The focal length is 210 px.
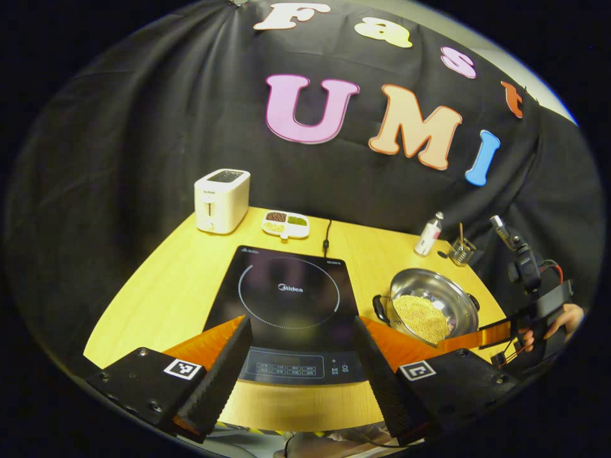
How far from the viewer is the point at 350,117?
0.587 metres

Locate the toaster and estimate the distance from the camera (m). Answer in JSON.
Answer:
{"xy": [221, 201], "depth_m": 0.482}

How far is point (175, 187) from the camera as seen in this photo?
71.2cm

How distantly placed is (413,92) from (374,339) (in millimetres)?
821

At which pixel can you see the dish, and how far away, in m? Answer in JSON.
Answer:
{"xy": [284, 223], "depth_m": 0.650}

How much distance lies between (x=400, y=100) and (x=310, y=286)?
73.0 cm

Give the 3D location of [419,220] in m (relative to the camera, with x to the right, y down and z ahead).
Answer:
(0.478, -0.043, 0.764)

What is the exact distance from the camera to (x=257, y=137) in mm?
648

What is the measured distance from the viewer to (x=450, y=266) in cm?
63.2

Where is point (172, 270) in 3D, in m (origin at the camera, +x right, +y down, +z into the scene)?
(-0.292, 0.101, 0.370)

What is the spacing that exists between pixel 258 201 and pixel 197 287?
19.41 inches

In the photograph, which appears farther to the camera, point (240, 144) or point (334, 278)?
point (240, 144)

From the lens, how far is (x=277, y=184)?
736 millimetres

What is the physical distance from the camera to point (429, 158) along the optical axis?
619 millimetres

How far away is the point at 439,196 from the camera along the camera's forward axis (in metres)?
0.703

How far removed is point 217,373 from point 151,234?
0.952 meters

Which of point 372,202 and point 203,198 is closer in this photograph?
point 203,198

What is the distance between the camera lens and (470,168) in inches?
24.25

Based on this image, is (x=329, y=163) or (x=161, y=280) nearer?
(x=161, y=280)
